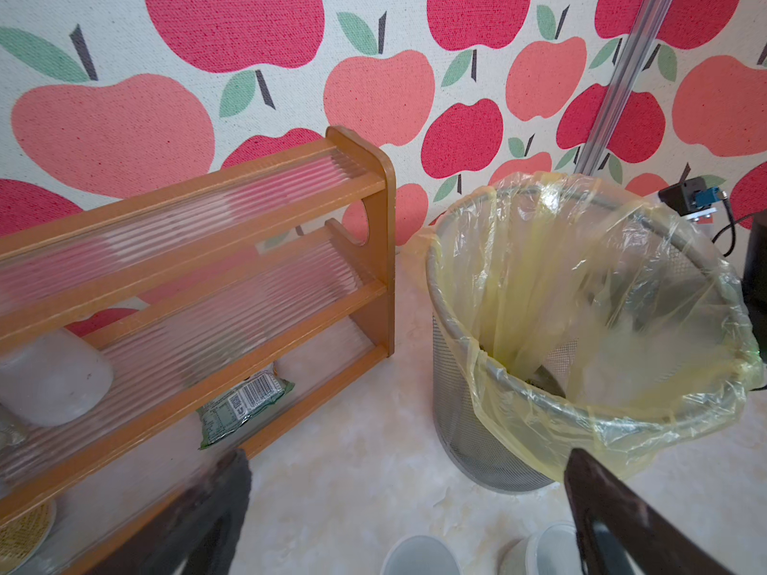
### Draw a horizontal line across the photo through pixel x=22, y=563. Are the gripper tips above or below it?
Above

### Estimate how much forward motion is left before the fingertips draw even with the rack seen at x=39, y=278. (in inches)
4.7 inches

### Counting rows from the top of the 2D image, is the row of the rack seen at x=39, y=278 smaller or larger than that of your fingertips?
Smaller

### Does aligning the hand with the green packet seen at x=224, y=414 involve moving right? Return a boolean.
False

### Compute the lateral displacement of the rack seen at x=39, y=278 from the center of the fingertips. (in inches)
9.2 inches to the left

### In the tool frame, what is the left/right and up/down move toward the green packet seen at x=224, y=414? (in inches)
9.1 inches to the left / 9.2 inches down

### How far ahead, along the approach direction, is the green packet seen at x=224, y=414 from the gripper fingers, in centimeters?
22.9 centimeters

